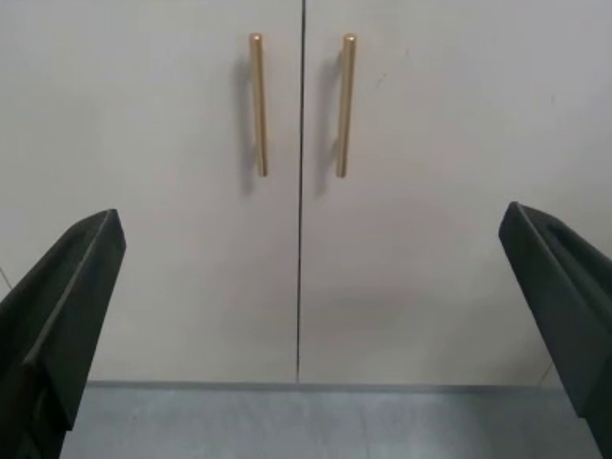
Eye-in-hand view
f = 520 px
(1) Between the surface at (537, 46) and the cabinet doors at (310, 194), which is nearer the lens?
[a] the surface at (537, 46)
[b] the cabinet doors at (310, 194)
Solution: a
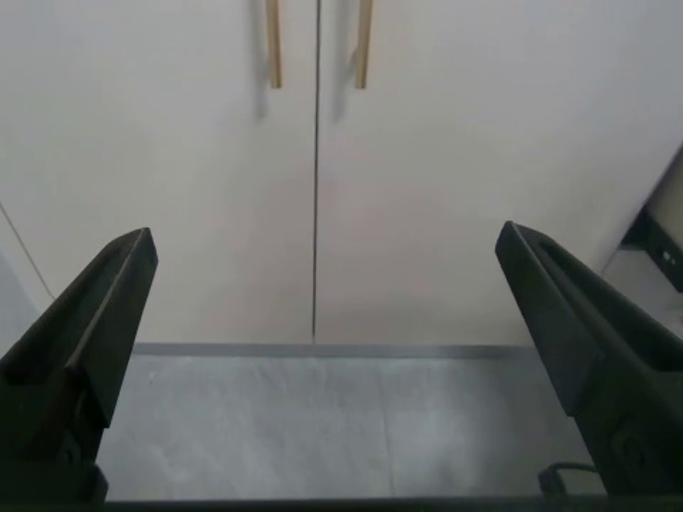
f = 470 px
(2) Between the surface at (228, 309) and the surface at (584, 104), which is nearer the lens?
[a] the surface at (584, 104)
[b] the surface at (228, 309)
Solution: a
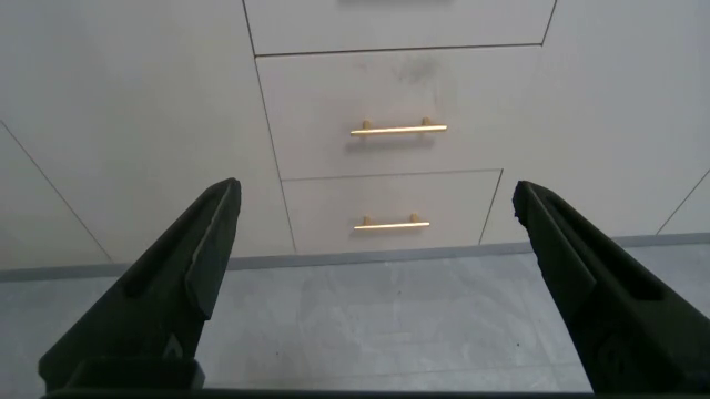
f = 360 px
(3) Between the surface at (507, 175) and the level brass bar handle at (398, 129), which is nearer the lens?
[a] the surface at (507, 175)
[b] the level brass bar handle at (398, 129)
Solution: b
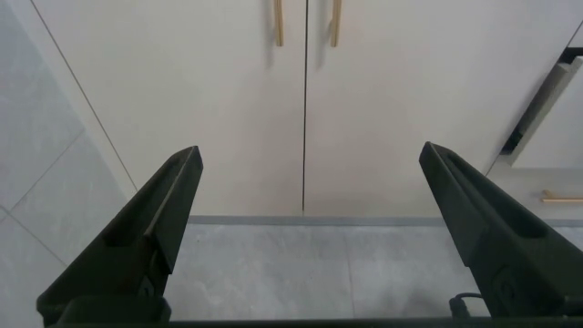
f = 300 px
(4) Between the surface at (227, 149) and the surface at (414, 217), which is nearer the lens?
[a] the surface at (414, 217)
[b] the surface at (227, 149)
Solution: b
